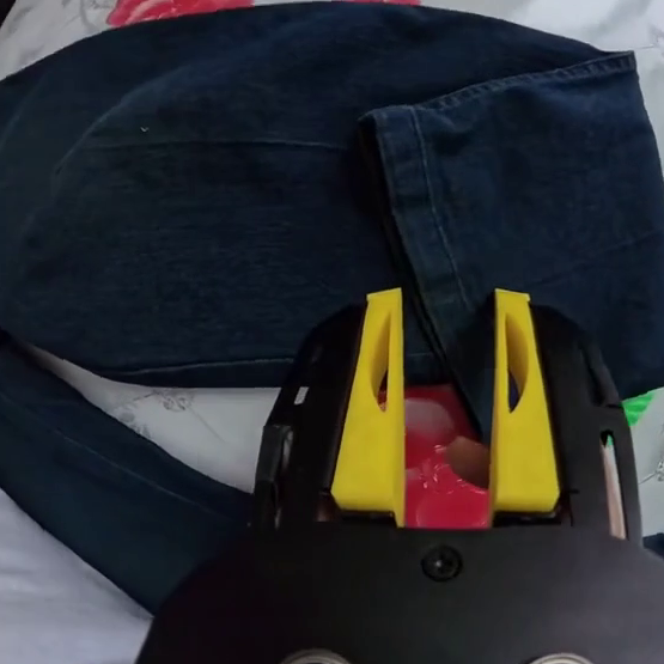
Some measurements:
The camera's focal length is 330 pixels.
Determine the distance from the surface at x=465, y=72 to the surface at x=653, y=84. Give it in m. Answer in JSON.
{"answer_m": 0.202}
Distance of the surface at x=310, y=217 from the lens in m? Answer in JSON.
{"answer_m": 0.210}
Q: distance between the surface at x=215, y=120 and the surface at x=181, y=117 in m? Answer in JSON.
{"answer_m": 0.029}
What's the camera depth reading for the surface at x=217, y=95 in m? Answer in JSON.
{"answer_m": 0.196}
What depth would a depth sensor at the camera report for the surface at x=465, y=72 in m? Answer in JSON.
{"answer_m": 0.173}
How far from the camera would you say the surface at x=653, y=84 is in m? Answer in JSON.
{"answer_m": 0.149}
